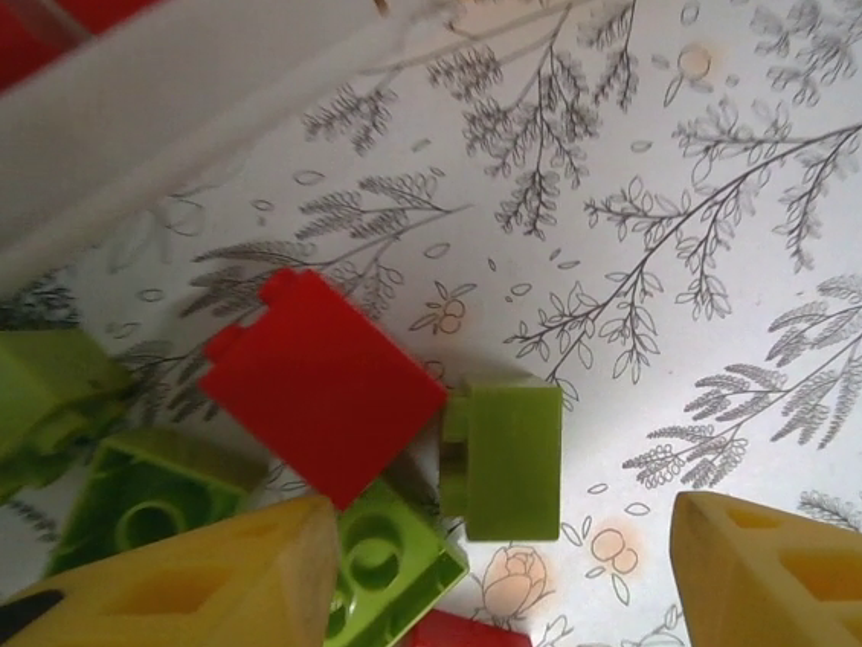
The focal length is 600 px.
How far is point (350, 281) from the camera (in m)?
0.150
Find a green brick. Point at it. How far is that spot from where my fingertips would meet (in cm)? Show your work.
Where the fingertips would meet: pixel (504, 520), depth ≈ 9.4 cm
Green brick: pixel (504, 423), depth ≈ 12.0 cm
Ahead = object depth - fingertip depth = 12.0 - 9.4 = 2.6 cm
Right of the fingertips ≈ 0.0 cm
Down from the fingertips ≈ -1.0 cm
Total distance = sqrt(ahead^2 + right^2 + down^2) = sqrt(2.6^2 + 0.0^2 + (-1.0)^2) = 2.8 cm
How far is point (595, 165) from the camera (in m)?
0.157
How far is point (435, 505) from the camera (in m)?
0.149
